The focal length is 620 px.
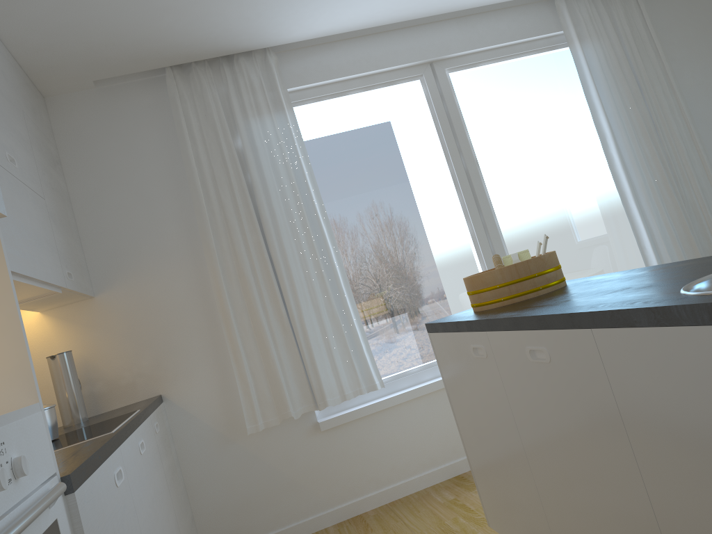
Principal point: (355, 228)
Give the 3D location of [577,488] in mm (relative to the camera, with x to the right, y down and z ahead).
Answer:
(611, 718, 1697)

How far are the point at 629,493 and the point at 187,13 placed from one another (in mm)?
2724

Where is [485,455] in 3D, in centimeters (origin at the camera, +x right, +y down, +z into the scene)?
(49, 85, 231)

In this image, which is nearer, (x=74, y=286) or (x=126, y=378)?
(x=74, y=286)

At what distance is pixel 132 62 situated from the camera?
3.34m

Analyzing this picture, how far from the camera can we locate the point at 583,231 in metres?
4.08

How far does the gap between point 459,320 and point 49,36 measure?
2261 mm

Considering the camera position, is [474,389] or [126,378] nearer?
[474,389]

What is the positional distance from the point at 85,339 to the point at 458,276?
2.18 m

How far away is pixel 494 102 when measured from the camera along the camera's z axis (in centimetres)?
411

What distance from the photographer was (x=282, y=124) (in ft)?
12.0

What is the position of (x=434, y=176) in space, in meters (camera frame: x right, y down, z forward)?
(0.50, -0.33, 3.93)

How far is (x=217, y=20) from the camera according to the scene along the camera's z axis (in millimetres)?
3167

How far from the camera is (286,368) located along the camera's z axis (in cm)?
336

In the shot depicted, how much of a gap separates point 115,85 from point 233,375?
1.78 metres

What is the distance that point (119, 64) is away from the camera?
3.31 meters

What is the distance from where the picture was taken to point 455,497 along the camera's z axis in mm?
3204

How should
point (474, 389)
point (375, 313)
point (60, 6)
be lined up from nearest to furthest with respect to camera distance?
point (474, 389)
point (60, 6)
point (375, 313)

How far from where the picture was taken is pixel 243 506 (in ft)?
10.7

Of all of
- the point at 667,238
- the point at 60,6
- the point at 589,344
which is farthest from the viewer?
the point at 667,238

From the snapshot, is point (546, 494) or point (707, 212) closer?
point (546, 494)

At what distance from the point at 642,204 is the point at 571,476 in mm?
2789

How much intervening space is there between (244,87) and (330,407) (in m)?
1.92
